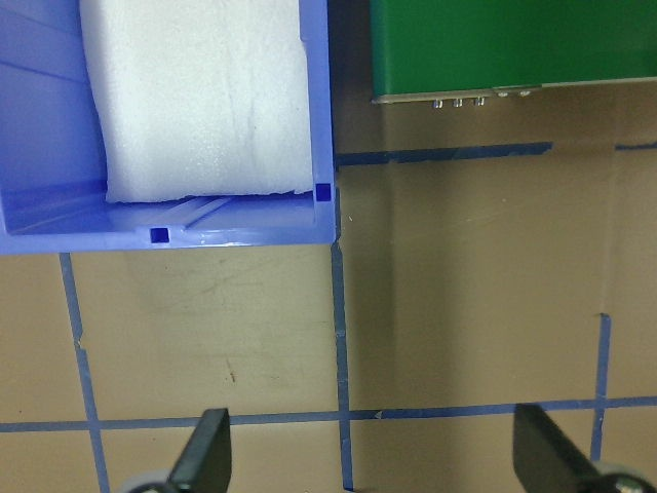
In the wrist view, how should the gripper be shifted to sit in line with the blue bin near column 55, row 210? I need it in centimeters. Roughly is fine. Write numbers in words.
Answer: left by twenty centimetres, up by six centimetres
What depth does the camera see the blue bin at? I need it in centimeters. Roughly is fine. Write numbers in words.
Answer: thirty-two centimetres
